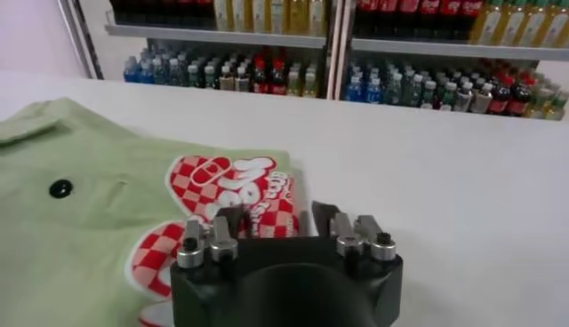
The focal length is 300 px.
<question>Given the spot at pixel (455, 259) and the spot at pixel (453, 100), return the one farther from the camera.</question>
<answer>The spot at pixel (453, 100).</answer>
<question>What's the camera depth reading for the shirt seen at (98, 204)? Answer in cm.</question>
<answer>22.1 centimeters.</answer>
